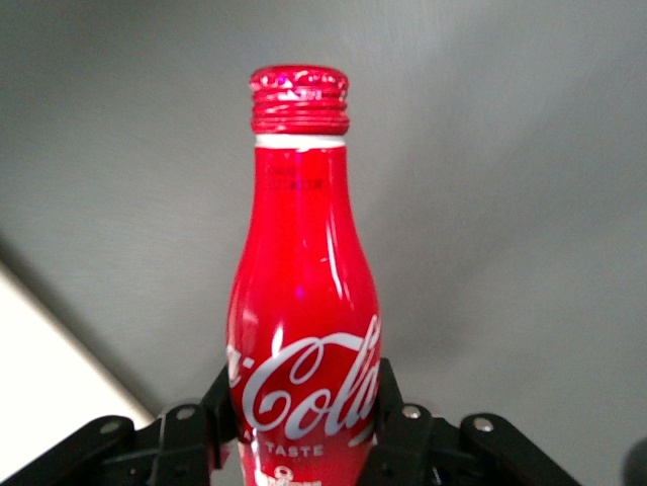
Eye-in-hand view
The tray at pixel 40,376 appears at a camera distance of 26.2 centimetres.
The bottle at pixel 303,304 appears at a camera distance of 10.3 centimetres.
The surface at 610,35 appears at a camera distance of 22.6 centimetres.
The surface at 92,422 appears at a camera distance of 10.1 centimetres.
